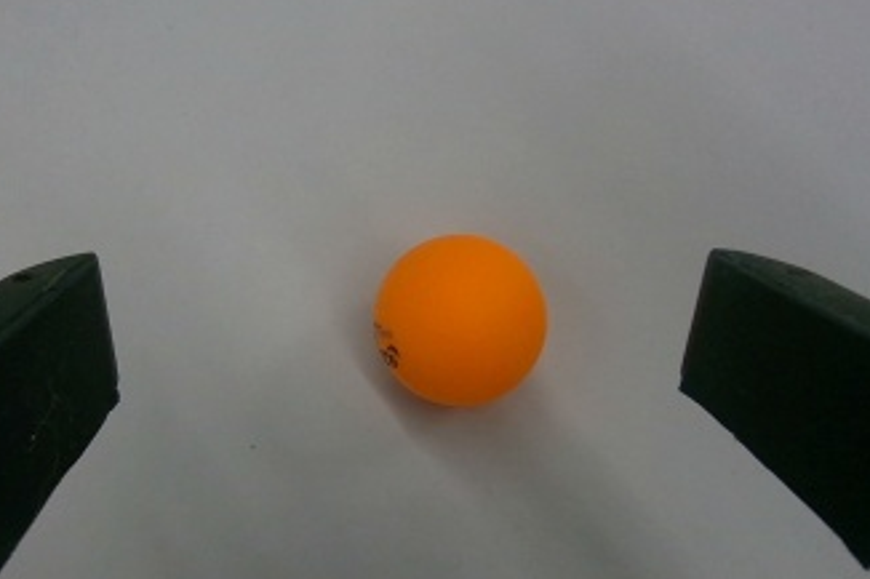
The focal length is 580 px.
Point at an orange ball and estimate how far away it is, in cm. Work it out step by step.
Position in the image: (463, 321)
Opposite edges: (374, 321), (545, 321)
Size in pixels = 545 - 374 = 171 px
True size ≈ 3.8 cm
Depth = focal length · true size / size in pixels = 580 · 3.8 / 171 = 12.9 cm
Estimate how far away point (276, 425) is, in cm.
15.4
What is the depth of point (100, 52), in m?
0.189
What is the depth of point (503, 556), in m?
0.142
